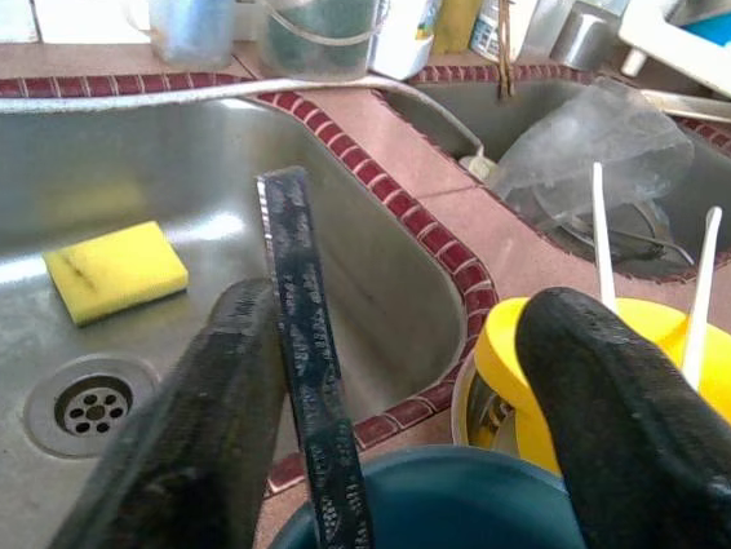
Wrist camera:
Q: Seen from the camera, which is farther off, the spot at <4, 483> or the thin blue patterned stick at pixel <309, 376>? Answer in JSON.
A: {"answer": "spot at <4, 483>"}
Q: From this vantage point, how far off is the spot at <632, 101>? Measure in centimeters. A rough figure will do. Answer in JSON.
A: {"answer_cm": 61}
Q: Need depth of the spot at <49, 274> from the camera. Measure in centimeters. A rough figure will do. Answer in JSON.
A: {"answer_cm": 42}
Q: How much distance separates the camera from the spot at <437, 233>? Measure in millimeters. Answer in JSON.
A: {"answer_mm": 338}
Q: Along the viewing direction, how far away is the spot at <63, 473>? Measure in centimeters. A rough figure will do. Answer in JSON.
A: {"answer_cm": 34}
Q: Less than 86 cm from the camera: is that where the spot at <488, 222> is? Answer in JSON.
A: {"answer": true}
